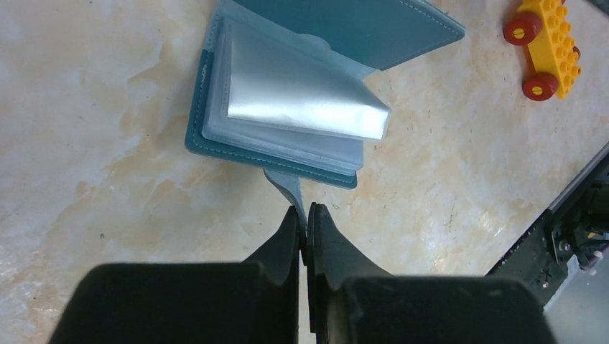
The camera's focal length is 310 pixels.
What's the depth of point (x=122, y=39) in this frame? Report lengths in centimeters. 14.9 centimeters
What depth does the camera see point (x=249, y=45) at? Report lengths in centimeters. 15.0 centimeters
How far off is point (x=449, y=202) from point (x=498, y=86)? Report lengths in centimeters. 12.5 centimeters
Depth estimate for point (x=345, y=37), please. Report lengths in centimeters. 17.4 centimeters
